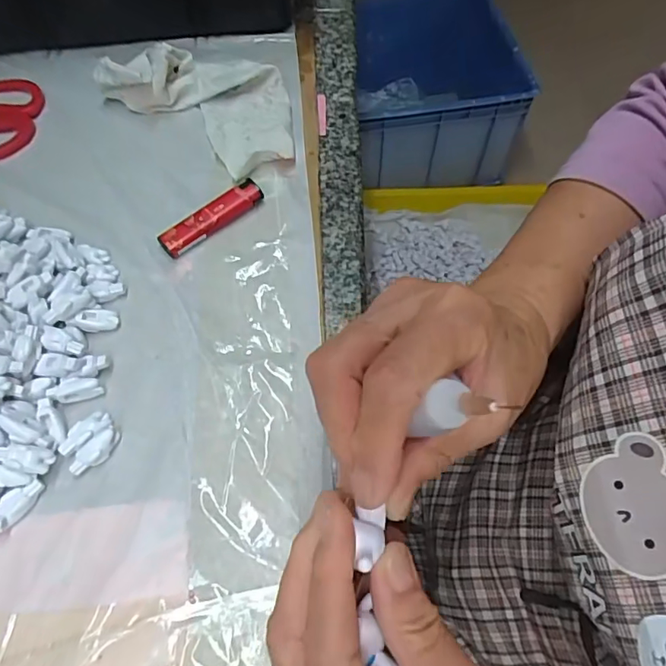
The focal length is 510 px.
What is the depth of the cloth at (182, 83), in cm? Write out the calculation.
Edges: (137, 55), (294, 158)
Real span ~ 14.0 cm
Span in the image = sqrt((294 - 137)**2 + (158 - 55)**2) = 188 px
Depth = focal length * real span / span in the image = 510 * 14.0 / 188 = 38.0 cm
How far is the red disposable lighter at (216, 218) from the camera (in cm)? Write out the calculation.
Edges: (164, 249), (259, 187)
Real span ~ 7.6 cm
Span in the image = sqrt((259 - 164)**2 + (249 - 187)**2) = 113 px
Depth = focal length * real span / span in the image = 510 * 7.6 / 113 = 34.3 cm
